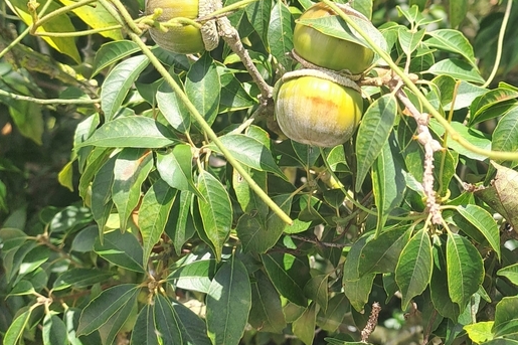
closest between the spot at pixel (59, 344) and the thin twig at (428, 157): the thin twig at (428, 157)
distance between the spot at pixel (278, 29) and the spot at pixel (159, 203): 7.2 cm
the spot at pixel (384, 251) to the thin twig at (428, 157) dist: 5.5 cm
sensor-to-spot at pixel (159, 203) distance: 33.0 cm
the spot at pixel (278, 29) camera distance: 33.3 cm
